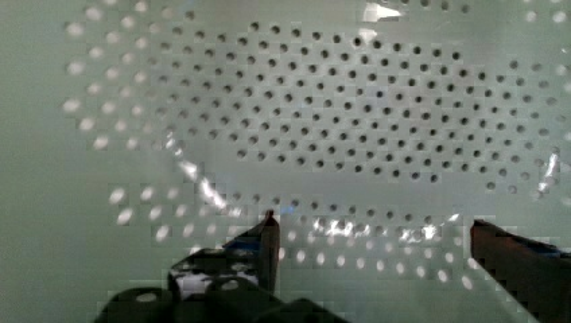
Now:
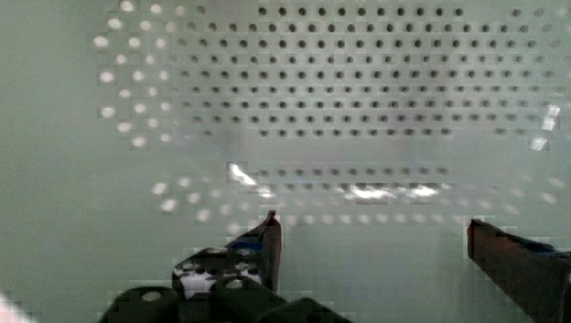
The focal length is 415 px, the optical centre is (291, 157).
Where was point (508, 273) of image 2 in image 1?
on the gripper
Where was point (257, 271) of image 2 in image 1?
on the gripper
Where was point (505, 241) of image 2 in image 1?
on the gripper
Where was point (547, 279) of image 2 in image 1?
on the gripper
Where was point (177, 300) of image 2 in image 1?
on the gripper
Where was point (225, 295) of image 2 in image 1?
on the gripper
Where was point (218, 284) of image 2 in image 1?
on the gripper
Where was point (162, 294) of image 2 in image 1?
on the gripper
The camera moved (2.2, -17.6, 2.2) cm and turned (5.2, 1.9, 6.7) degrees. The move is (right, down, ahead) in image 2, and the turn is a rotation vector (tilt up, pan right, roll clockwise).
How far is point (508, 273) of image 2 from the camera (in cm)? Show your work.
Same point in image 1: it moves with the camera, so can't triangulate
Estimated depth ~ 14.3 cm
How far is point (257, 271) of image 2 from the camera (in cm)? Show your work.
Same point in image 1: it moves with the camera, so can't triangulate
Estimated depth ~ 11.2 cm
